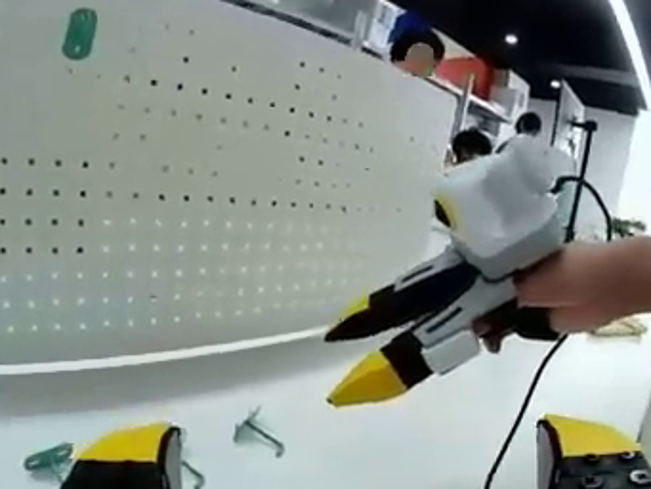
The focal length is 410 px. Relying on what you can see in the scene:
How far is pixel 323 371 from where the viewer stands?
0.455 m

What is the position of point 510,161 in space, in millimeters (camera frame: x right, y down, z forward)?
(106, -48, 212)

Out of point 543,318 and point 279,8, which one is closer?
point 543,318

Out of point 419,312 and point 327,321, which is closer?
point 419,312

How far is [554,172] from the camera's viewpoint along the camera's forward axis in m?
0.209

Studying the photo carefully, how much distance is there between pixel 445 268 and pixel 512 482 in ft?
0.719

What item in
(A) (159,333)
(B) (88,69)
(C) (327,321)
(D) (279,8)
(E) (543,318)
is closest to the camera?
(E) (543,318)

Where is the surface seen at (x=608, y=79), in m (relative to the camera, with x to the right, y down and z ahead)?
(3.511, -2.080, 3.839)

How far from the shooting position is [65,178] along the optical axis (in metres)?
0.293

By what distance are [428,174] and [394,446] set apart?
1.304 feet

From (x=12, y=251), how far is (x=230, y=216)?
225 mm

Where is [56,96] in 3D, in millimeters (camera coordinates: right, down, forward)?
(-226, -121, 265)

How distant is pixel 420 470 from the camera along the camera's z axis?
1.016 ft

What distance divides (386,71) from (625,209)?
217.82 inches

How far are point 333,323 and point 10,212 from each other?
1.406 ft

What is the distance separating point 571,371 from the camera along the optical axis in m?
0.533

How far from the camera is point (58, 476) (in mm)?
212

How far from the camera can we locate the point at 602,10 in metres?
2.646

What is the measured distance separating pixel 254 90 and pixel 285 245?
0.179 metres

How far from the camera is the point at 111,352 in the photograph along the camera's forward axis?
36.5 cm

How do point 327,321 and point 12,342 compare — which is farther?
point 327,321

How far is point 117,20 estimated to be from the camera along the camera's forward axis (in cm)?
27.3

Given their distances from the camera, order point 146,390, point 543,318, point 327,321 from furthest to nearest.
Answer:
point 327,321
point 146,390
point 543,318
